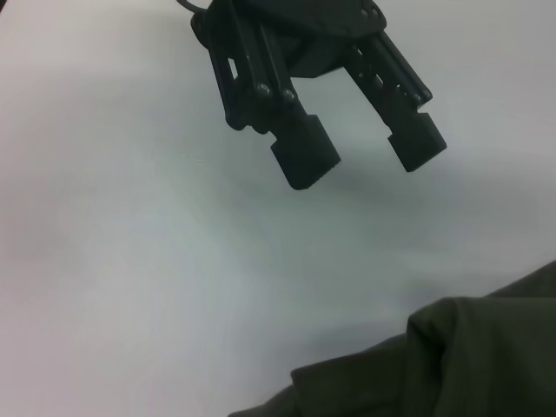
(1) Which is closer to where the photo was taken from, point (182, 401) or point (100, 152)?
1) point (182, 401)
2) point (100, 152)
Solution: 1) point (182, 401)
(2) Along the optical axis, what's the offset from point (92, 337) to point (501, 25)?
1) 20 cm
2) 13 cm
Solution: 1) 20 cm
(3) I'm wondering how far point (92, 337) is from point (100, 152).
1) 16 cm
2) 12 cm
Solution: 2) 12 cm
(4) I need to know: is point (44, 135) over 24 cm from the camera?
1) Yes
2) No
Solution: 1) Yes
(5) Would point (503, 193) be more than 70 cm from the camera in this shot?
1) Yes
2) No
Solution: 2) No
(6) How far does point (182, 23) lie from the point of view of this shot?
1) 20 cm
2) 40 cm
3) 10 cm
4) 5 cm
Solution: 2) 40 cm
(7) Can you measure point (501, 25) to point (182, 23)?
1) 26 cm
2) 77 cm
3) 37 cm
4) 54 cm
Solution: 1) 26 cm
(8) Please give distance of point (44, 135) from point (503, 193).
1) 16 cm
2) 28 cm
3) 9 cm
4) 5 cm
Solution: 2) 28 cm
